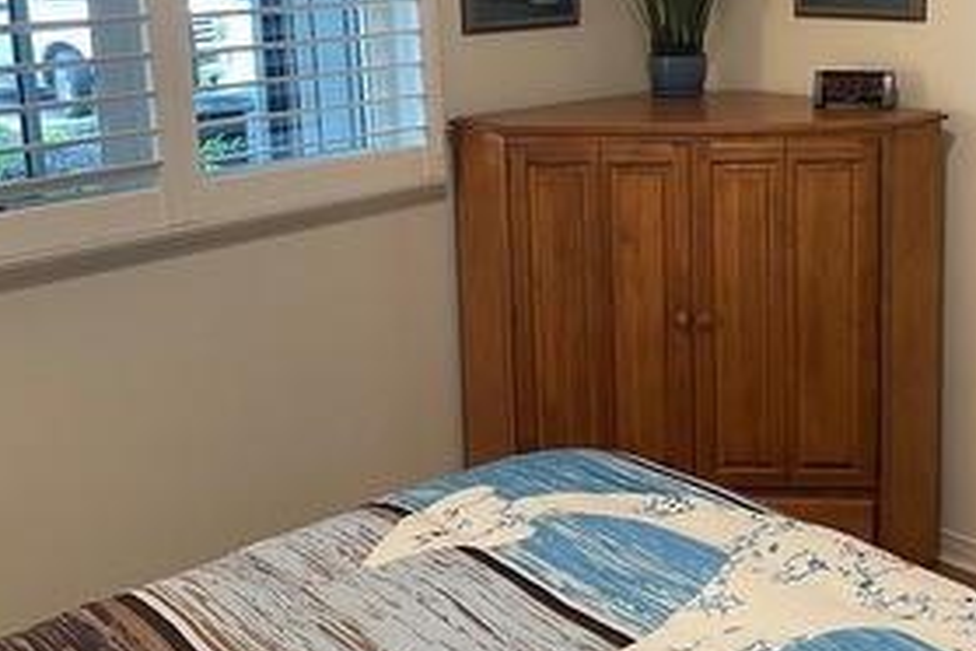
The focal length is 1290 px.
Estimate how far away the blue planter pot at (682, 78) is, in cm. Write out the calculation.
Opposite edges: (649, 75), (706, 75)
True size: about 15.5 cm
Size in the image = 706 - 649 = 57 px
Distance = focal length * true size / size in the image = 1290 * 15.5 / 57 = 350.8 cm
